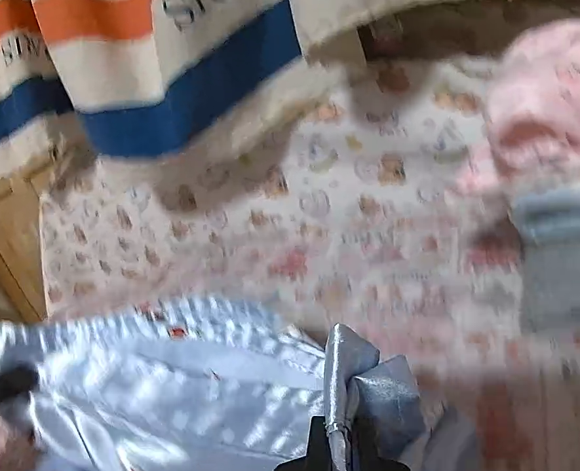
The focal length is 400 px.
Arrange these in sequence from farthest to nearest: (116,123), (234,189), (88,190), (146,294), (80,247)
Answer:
(80,247) → (88,190) → (234,189) → (146,294) → (116,123)

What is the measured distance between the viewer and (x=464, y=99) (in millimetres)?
336

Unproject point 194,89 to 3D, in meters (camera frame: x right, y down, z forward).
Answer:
(-0.089, -0.137, 0.350)

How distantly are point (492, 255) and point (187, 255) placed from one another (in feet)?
1.12

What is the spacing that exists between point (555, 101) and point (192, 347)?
0.734 feet

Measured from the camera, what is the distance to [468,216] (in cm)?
35.4

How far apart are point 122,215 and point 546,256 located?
1.805ft

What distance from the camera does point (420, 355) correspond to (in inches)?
8.70

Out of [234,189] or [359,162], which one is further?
[234,189]

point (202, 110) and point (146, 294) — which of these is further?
point (146, 294)

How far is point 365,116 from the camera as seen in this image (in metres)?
0.38

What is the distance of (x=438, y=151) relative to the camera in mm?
366

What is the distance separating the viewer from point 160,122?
373mm

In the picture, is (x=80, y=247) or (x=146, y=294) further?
(x=80, y=247)

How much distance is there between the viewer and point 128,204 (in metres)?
0.56

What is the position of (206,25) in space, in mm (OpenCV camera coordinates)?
(-78, -191, 323)

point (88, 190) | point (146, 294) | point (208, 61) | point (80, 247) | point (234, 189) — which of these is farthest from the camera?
point (80, 247)

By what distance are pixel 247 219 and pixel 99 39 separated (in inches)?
11.04

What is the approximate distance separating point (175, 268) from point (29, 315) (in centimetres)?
114.9

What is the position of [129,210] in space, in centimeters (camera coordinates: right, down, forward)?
(-23.5, -4.5, 56.1)

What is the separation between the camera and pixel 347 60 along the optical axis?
0.33m

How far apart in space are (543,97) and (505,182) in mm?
55

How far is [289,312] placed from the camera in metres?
0.30
